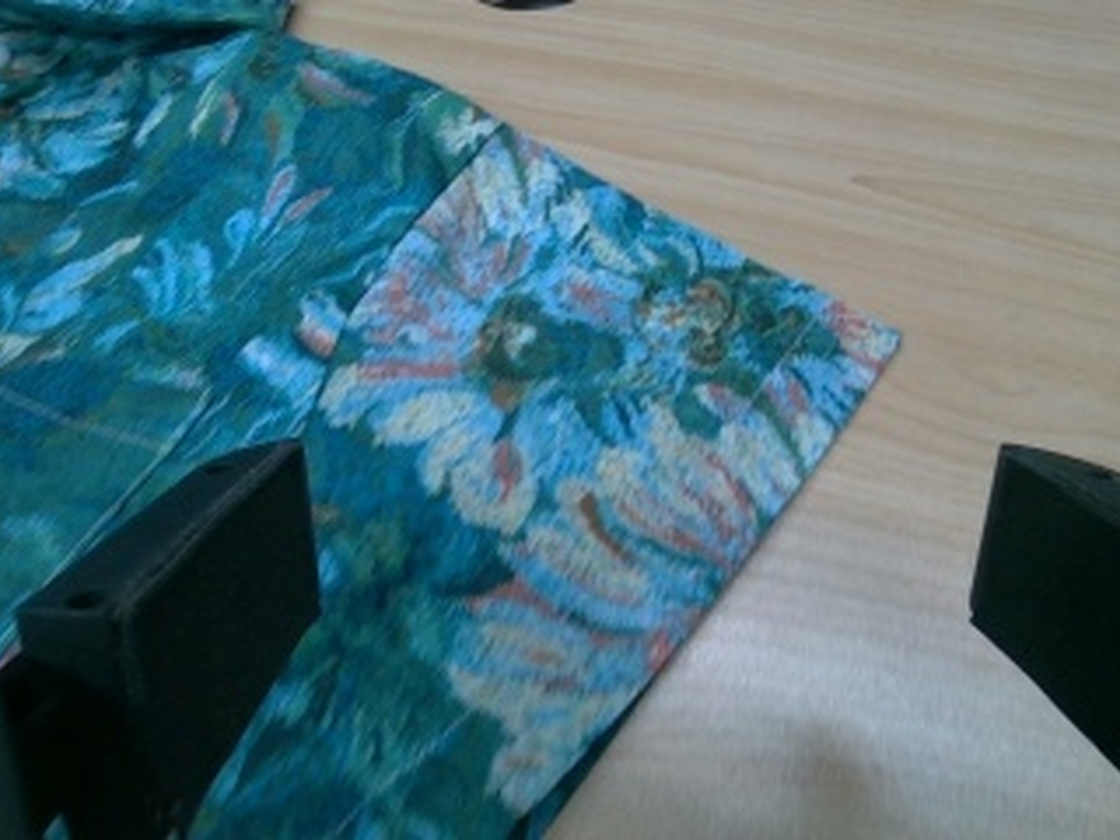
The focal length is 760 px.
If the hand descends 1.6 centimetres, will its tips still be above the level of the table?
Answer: yes
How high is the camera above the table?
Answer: 12.8 centimetres
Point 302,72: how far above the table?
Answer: 1.7 centimetres
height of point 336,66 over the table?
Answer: 1.8 centimetres
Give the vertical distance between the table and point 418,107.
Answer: 1.7 centimetres
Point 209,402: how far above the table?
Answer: 0.0 centimetres
